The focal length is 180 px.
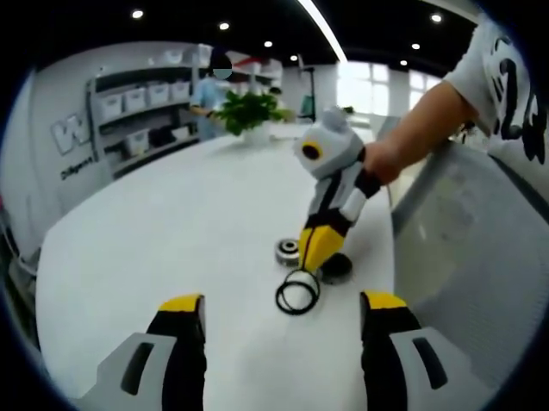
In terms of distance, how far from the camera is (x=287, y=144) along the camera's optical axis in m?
0.909

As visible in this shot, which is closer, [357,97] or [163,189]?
[163,189]

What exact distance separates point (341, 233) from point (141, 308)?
0.267m

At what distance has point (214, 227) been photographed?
0.320 m

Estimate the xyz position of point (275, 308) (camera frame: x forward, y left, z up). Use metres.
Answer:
(0.179, 0.000, -0.113)

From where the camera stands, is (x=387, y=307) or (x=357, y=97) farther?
(x=357, y=97)

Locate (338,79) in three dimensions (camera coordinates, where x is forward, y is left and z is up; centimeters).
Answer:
(385.6, -167.0, 338.7)

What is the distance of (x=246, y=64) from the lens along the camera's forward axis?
2881mm

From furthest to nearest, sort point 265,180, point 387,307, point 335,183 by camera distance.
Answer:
point 265,180 > point 335,183 > point 387,307

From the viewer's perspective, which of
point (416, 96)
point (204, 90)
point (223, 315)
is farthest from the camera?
point (416, 96)

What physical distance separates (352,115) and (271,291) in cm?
470.3

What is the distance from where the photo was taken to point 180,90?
1.763 metres

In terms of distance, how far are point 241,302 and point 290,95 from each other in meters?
5.467

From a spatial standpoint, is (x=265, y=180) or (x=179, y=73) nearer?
(x=265, y=180)

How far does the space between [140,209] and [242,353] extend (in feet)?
1.472

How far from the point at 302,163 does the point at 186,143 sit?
281.8cm

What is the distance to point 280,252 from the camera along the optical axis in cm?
23.4

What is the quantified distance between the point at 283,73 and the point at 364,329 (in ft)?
19.034

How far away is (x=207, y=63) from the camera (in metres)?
1.951

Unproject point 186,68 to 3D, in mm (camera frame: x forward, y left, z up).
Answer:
(1742, 1190, 1846)

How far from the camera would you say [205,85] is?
1417mm

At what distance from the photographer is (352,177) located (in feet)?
0.624

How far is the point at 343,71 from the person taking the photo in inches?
144.83
